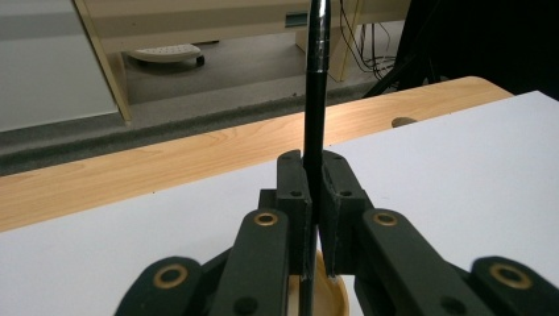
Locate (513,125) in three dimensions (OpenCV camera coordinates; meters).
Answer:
(0.323, -0.045, 0.393)

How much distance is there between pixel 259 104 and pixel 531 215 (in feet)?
4.219

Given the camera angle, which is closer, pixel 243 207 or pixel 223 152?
pixel 243 207

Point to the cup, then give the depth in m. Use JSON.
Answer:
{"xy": [330, 296], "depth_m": 0.143}

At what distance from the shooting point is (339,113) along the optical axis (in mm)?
424

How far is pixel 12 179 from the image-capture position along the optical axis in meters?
0.303

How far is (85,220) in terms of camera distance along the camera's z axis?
251 millimetres

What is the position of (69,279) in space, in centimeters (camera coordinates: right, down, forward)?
(-16.0, 9.3, 21.5)

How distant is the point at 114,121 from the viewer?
1304mm

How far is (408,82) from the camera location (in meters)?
1.421

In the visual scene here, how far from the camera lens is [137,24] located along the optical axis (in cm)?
108.8

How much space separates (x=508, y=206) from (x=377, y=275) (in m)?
0.307

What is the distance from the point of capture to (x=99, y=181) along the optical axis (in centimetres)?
30.8

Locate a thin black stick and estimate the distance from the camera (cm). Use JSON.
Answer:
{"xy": [317, 84], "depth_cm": 8.7}

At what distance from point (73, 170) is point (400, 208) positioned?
1.157 ft

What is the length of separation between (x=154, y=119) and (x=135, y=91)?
0.292 meters

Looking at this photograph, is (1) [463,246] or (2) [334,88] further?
(2) [334,88]

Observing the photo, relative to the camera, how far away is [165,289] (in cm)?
5.3

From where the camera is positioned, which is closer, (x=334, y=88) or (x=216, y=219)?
(x=216, y=219)
